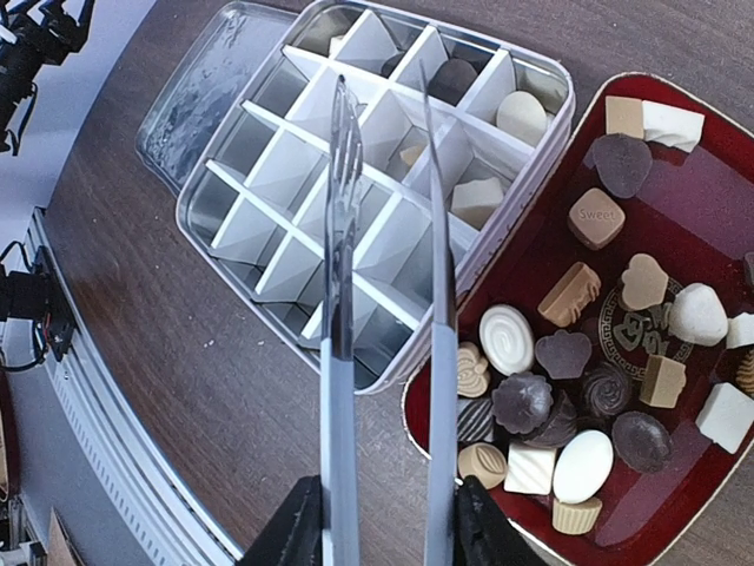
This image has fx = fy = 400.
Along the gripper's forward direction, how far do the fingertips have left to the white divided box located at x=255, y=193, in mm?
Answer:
Along where the gripper points, the separation between its tips and the white divided box located at x=255, y=193 is 155 millimeters.
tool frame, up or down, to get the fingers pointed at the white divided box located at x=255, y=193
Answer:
In the gripper frame, pointing straight at the white divided box located at x=255, y=193 requires the gripper to move up.
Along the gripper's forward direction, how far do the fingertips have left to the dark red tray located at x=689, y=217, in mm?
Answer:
Along where the gripper points, the separation between its tips and the dark red tray located at x=689, y=217 is 105 millimeters.
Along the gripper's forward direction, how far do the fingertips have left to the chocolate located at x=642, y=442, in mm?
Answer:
Along where the gripper points, the separation between its tips and the chocolate located at x=642, y=442 is 43 millimeters.
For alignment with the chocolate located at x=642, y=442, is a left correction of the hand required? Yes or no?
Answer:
no
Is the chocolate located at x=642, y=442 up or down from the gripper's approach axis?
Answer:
In the end effector's frame, the vertical direction toward the chocolate located at x=642, y=442 is down.
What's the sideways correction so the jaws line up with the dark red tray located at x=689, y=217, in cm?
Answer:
With respect to the gripper tips, the lateral displacement of the dark red tray located at x=689, y=217 is 16.1 centimeters to the right.
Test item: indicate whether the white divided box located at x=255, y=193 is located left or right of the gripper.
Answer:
Measured against the claw, the white divided box located at x=255, y=193 lies left.
